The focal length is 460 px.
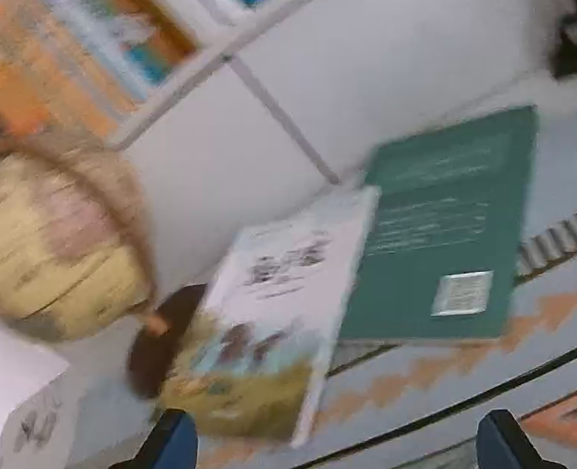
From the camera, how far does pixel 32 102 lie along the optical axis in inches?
18.26

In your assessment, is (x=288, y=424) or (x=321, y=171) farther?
(x=321, y=171)

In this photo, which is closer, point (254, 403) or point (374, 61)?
point (254, 403)

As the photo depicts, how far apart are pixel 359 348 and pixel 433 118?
24.8 centimetres

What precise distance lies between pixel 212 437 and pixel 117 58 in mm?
377

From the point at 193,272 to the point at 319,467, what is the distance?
0.334 m

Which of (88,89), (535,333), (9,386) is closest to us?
(535,333)

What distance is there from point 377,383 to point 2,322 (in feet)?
0.991

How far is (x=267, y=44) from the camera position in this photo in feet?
1.282

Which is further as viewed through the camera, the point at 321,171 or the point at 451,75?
the point at 321,171

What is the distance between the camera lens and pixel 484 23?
361mm

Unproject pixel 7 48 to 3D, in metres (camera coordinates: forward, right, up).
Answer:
(0.425, -0.318, 0.218)

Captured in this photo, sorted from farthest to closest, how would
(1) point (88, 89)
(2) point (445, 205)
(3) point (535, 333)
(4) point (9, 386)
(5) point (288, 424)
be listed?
(4) point (9, 386), (1) point (88, 89), (2) point (445, 205), (5) point (288, 424), (3) point (535, 333)

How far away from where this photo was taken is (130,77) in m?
0.454

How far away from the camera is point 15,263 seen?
30.1 centimetres

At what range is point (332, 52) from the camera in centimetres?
39.2

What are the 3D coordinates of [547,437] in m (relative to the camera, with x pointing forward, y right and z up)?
(0.165, 0.112, -0.086)

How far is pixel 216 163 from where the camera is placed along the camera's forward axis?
18.17 inches

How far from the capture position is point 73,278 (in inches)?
12.59

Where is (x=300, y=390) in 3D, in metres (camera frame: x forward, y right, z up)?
(0.282, 0.007, -0.098)

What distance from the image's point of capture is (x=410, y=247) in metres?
0.311

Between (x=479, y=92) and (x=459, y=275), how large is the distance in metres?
0.224

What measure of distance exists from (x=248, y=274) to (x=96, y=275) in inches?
5.67
